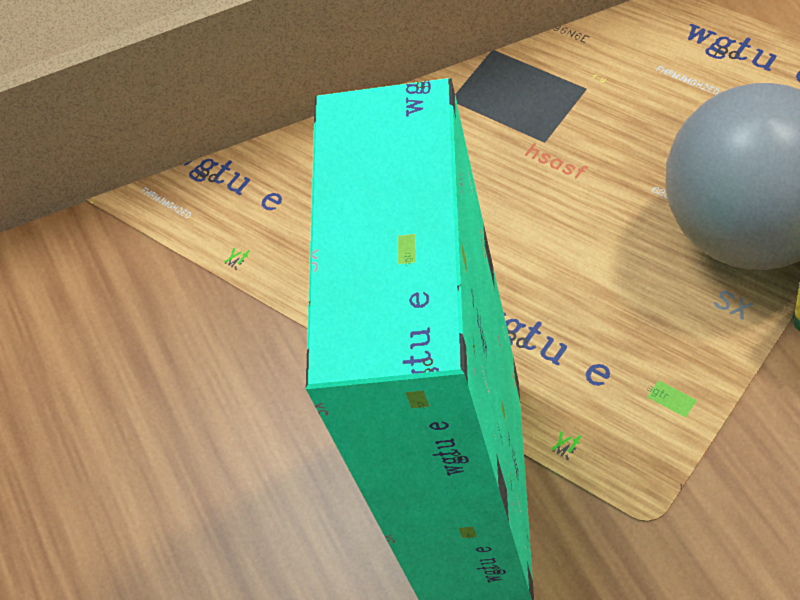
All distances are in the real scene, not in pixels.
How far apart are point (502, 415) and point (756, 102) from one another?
148 millimetres

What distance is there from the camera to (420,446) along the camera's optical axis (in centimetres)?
30.7

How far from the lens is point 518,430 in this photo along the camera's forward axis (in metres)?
0.43

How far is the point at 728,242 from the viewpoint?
17.05 inches

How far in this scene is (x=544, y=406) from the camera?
17.92 inches

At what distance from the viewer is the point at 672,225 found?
0.48 m

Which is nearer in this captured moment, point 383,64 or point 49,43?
point 383,64

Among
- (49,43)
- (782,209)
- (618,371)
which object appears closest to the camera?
(782,209)

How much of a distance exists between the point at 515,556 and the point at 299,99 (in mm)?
244

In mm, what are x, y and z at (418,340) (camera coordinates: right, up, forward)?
(4, -9, 281)

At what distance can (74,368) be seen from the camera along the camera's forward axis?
1.651 ft

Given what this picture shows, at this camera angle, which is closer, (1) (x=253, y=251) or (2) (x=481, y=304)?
(2) (x=481, y=304)

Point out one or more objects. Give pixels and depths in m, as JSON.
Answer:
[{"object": "ball", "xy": [740, 176], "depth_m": 0.420}]

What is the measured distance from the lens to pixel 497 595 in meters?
0.40

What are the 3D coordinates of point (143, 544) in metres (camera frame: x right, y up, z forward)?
(-0.094, -0.089, 0.457)

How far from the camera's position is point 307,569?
1.444ft

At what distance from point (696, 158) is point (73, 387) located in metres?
0.26

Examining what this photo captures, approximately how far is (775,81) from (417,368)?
297 mm
